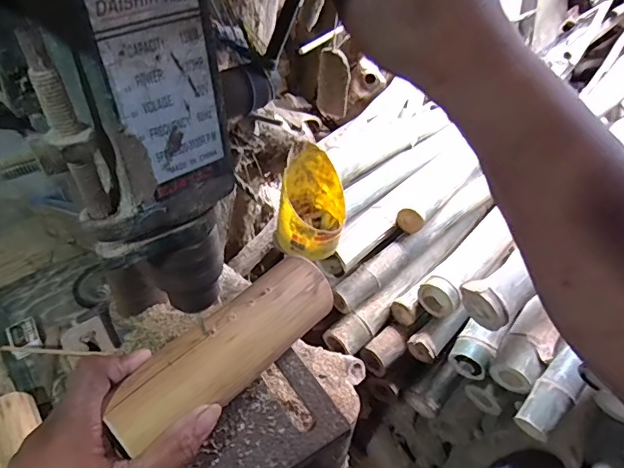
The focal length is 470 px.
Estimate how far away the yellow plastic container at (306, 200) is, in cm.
65.2
